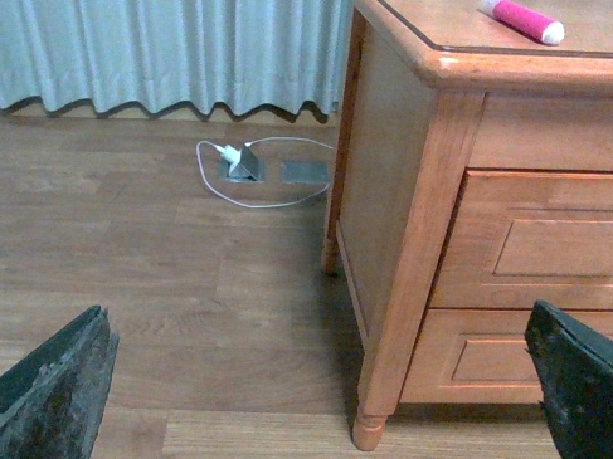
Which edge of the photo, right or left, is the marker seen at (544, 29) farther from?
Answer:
left
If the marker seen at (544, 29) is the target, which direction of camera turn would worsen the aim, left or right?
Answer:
left
